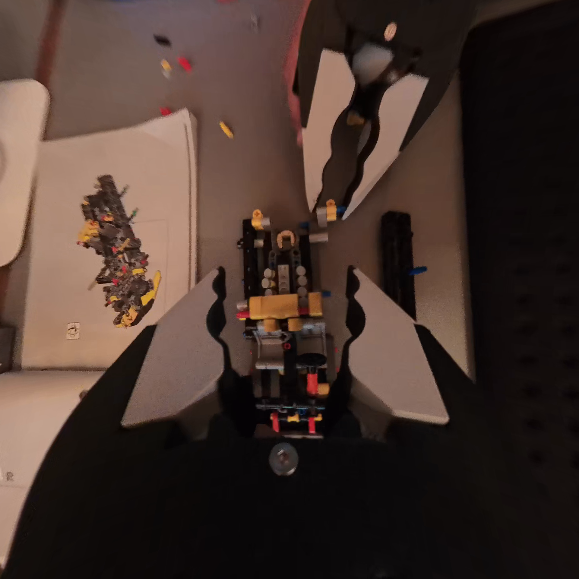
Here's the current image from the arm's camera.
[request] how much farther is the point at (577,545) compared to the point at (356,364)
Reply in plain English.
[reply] by 8.1 centimetres
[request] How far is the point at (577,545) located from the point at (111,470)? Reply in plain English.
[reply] Around 27.6 centimetres, point to point.
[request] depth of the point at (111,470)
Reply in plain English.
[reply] I'd estimate 5.1 centimetres.
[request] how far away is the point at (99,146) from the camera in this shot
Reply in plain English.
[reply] Maybe 26.8 centimetres.
